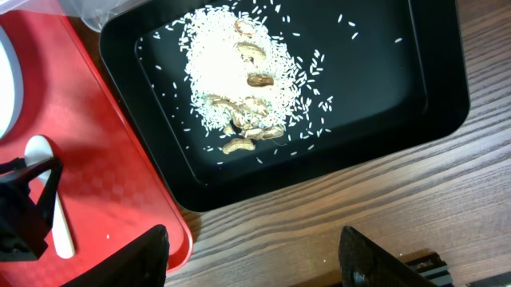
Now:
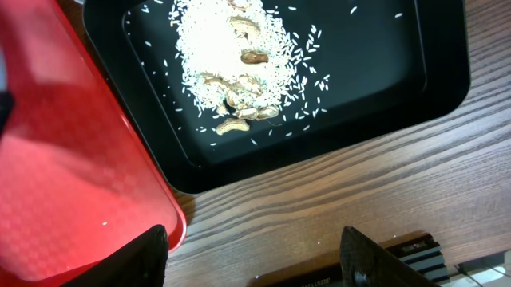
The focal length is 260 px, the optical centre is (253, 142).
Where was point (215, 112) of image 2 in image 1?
[222, 132]
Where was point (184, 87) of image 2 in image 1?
[193, 108]
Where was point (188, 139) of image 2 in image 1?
[195, 158]
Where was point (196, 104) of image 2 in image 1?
[204, 124]
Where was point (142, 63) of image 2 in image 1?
[152, 85]
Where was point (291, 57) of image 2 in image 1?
[295, 79]
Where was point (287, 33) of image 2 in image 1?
[291, 58]
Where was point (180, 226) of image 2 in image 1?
[186, 243]
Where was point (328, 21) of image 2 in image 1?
[331, 47]
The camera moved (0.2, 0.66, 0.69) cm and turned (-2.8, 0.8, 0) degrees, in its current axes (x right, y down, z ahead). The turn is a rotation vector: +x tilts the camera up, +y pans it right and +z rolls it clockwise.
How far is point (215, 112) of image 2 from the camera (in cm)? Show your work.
In image 1: (222, 132)
Lens distortion: small
With the camera's turn undone = (222, 132) rotated by (2.8, -0.8, 0) degrees = (218, 119)
Disparity in y = 119 − 112 = 7 px, too small to triangulate
Estimated depth ≈ 25.6 cm
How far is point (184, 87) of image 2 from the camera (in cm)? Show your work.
In image 1: (193, 108)
Lens distortion: small
With the camera's turn undone = (193, 108) rotated by (2.8, -0.8, 0) degrees = (189, 95)
Disparity in y = 95 − 87 = 8 px, too small to triangulate
Estimated depth ≈ 24.9 cm
